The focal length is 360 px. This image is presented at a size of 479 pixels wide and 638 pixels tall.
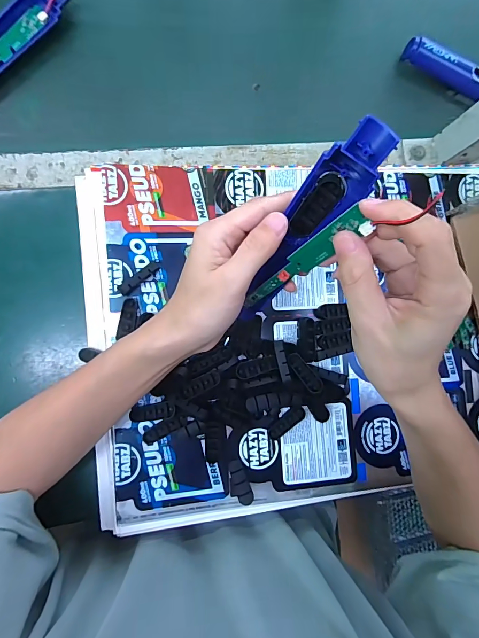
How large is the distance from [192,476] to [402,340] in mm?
270

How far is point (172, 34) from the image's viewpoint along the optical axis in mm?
717

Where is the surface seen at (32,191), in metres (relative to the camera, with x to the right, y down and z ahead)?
(-0.217, -0.134, 0.387)

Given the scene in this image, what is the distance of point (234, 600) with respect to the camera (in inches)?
12.26

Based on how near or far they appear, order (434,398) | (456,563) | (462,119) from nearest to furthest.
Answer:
(434,398) < (456,563) < (462,119)

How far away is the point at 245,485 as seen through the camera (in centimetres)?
38.9

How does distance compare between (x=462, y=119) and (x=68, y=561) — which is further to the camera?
(x=462, y=119)

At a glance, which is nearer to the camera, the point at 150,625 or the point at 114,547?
the point at 150,625

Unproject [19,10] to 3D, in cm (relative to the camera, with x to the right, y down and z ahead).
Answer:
(-22.7, -31.9, 38.3)

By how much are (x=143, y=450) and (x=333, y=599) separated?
0.722 feet

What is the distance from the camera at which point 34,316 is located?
1.261 feet

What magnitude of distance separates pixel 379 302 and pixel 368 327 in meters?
0.018

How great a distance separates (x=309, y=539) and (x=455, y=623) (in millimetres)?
152

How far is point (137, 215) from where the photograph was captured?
0.387 m

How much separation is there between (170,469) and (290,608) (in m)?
0.164

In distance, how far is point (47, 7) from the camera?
38.5 centimetres

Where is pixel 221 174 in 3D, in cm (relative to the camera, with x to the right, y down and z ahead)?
(-2.0, -15.9, 40.1)

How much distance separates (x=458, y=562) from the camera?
1.006 feet

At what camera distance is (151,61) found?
0.734m

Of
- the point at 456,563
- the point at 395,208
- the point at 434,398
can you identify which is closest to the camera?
the point at 395,208

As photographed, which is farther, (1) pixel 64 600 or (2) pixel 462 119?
(2) pixel 462 119

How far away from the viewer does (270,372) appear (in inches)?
14.90

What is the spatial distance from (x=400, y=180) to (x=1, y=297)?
0.466 meters
